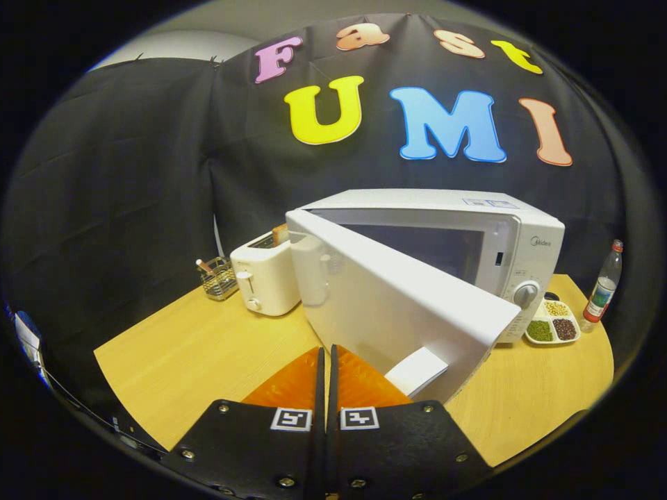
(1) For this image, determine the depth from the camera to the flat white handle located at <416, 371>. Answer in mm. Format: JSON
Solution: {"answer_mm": 101}
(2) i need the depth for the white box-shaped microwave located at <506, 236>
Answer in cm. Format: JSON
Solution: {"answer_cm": 23.4}
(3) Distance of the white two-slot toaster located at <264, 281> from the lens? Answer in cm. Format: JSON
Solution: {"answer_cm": 42.9}
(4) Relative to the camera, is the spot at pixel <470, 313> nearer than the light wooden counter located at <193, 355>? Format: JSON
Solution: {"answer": true}
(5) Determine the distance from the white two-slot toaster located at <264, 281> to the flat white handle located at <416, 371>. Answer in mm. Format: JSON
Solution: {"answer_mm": 375}
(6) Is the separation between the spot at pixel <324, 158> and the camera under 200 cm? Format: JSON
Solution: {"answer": true}
